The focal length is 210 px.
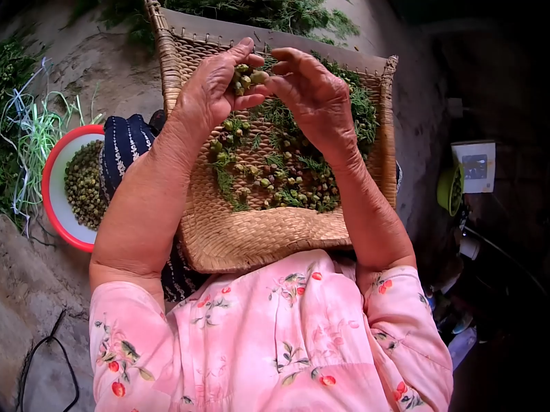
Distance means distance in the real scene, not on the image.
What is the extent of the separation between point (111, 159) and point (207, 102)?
0.12 meters

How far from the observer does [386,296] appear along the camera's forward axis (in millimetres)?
221

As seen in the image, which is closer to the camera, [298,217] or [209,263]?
[209,263]

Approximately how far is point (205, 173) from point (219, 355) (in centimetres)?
26.8

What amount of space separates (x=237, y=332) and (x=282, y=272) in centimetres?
10.7

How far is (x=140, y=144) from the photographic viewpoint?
0.647ft

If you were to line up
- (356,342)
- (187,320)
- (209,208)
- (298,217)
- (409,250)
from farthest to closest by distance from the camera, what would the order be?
(298,217), (209,208), (409,250), (187,320), (356,342)

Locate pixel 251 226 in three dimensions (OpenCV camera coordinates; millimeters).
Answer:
(-42, 37, 376)

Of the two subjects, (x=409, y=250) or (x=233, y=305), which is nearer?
(x=233, y=305)

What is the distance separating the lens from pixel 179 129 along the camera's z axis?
179 millimetres

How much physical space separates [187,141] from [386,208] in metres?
0.25

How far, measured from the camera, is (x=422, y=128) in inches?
48.42

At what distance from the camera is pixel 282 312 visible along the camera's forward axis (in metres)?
0.23

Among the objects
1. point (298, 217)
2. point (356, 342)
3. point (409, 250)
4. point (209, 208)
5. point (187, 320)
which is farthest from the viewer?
point (298, 217)

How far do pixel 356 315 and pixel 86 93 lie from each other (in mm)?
917

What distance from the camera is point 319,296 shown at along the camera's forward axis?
23.4 cm

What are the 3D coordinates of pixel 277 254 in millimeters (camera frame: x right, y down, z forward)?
(4, 73, 316)

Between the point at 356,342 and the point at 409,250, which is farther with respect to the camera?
the point at 409,250

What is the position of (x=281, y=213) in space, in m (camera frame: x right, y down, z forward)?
(0.012, 0.014, 0.388)

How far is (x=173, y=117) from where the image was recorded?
17.6cm

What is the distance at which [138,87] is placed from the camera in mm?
498

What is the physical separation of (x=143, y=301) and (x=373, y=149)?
18.23 inches

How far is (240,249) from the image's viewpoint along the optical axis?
33.7 centimetres
